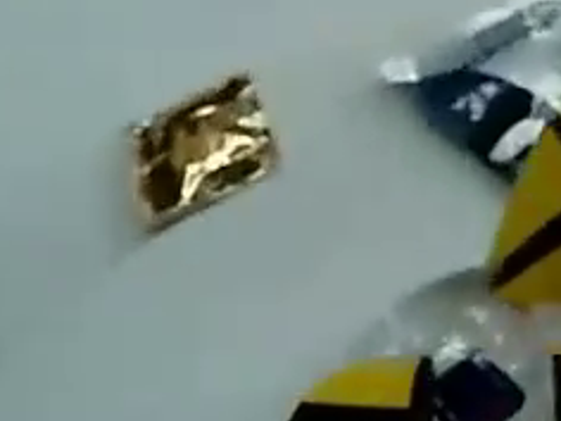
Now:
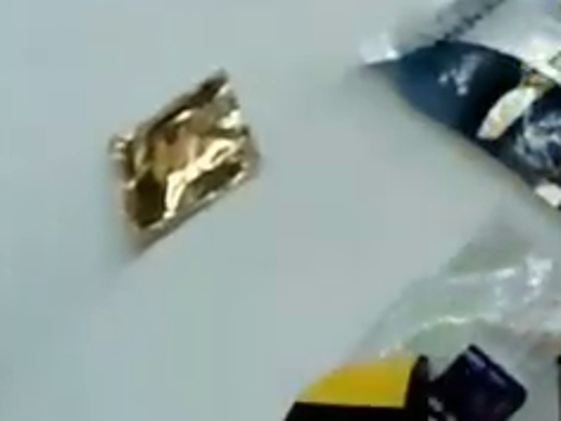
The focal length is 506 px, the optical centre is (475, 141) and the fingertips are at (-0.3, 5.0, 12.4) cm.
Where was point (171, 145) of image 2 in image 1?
[191, 137]
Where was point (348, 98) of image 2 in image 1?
[368, 111]
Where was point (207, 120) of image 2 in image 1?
[229, 117]
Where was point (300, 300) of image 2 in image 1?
[310, 295]
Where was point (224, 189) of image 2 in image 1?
[242, 183]
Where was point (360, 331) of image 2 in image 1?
[363, 326]
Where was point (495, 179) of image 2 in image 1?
[502, 199]
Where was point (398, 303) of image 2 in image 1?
[401, 303]
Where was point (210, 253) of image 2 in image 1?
[222, 245]
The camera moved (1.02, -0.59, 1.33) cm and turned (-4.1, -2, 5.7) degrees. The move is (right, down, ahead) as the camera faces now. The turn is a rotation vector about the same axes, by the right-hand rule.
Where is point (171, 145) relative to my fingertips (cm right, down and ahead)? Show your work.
Same point in image 1: (191, 137)
Lens distortion: too large to triangulate
Estimated depth: about 17.7 cm
Right of the camera: about -12.3 cm
Down from the camera: about 0.2 cm
From the fingertips = (right, down, depth) - fingertips = (-12.3, 0.2, 17.7) - (-0.3, 5.0, 12.4) = (-12.0, -4.8, 5.3) cm
Between the fingers? no
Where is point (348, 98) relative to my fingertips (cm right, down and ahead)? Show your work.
Same point in image 1: (368, 111)
Lens distortion: small
Corrected for the turn = (368, 111) rotated by (4.1, 2, -5.7) degrees = (381, 85)
Shift in x = 381 - 348 = 33 px
Pixels from centre = 381 - 475 = -94 px
Depth = (focal length * move right - pixels from centre * move ahead) / shift = (506 * 1.02 - (-94) * 1.33) / 33 = (516.12 - (-125.02)) / 33 = 641.14 / 33 = 19.4 cm
Right of the camera = (x - centre x) * depth / focal length = (348 - 475) * 19.4 / 506 = -4.9 cm
Down from the camera = (y - centre y) * depth / focal length = (98 - 141) * 19.4 / 506 = -1.6 cm
From the fingertips = (right, down, depth) - fingertips = (-4.9, -1.6, 19.4) - (-0.3, 5.0, 12.4) = (-4.6, -6.6, 7.0) cm
Between the fingers? no
